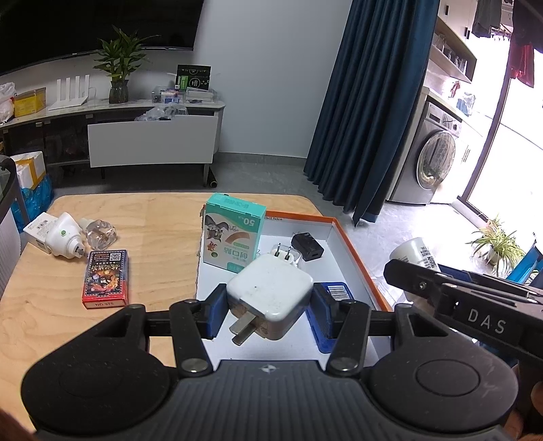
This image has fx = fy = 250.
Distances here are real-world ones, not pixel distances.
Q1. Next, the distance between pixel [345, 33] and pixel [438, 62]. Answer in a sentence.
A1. I get 1.31 meters.

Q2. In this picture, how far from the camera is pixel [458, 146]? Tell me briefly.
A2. Estimated at 1.65 meters.

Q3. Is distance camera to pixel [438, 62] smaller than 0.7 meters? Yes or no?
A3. no

